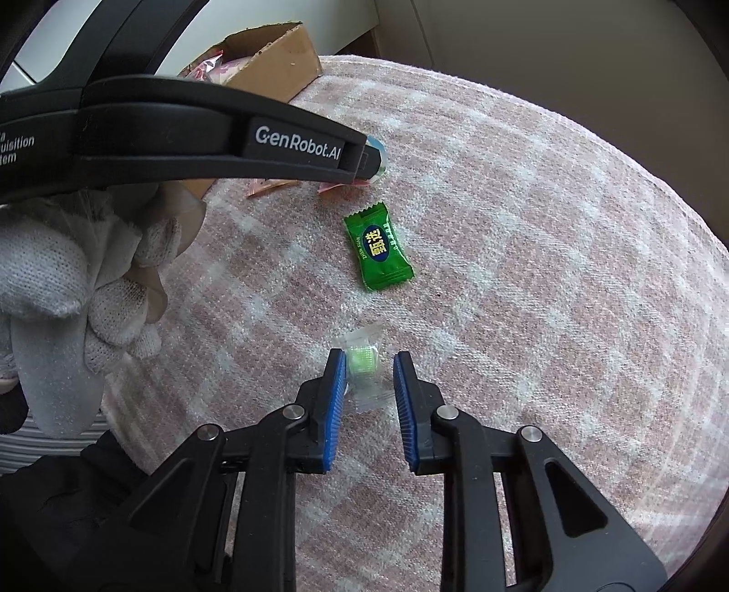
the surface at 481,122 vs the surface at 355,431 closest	The surface at 355,431
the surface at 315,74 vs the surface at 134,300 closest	The surface at 134,300
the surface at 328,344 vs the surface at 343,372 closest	The surface at 343,372
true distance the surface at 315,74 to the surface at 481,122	6.5 in
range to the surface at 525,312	4.9 in
